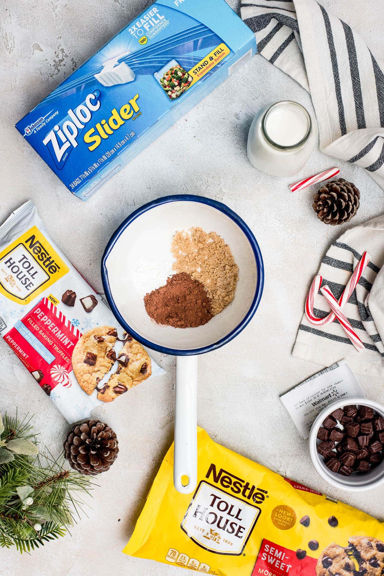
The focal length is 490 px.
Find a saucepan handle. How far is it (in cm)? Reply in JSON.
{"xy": [186, 425], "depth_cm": 45.2}
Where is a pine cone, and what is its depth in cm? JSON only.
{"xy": [91, 447], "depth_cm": 49.0}
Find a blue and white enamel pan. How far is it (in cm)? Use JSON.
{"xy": [168, 339], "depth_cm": 46.4}
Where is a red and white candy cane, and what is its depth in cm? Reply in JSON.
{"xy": [338, 302], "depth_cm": 49.7}
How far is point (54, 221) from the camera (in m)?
0.507
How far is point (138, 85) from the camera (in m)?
0.454
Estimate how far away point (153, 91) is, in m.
0.455
